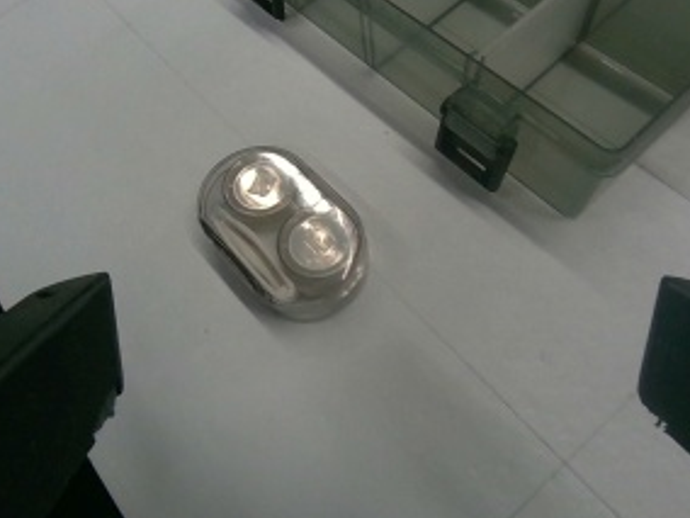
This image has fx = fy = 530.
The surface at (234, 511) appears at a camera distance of 154 mm.
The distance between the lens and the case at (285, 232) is 168 mm.
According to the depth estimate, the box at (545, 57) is 192 mm from the camera.
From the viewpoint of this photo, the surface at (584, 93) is 196 mm away.
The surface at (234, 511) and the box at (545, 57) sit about 185 mm from each other.
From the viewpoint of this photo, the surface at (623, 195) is 181 mm away.
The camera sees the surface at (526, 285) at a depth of 172 mm.
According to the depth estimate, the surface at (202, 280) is 185 mm from the camera.
